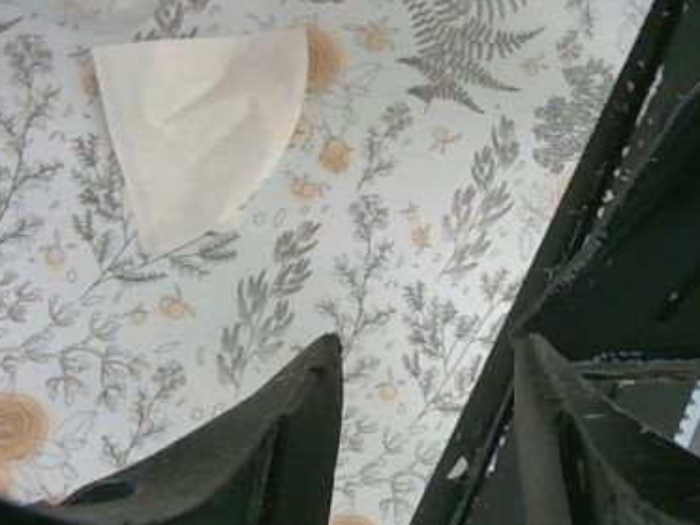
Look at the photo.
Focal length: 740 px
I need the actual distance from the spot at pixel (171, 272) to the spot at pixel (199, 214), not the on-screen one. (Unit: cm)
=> approx. 3.6 cm
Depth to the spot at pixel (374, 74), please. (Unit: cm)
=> approx. 43.8 cm
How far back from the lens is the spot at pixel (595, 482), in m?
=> approx. 0.075 m
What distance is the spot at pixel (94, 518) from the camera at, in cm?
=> approx. 4.6 cm
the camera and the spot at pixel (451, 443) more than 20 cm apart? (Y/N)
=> Y
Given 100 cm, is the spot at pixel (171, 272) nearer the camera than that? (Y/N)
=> Y
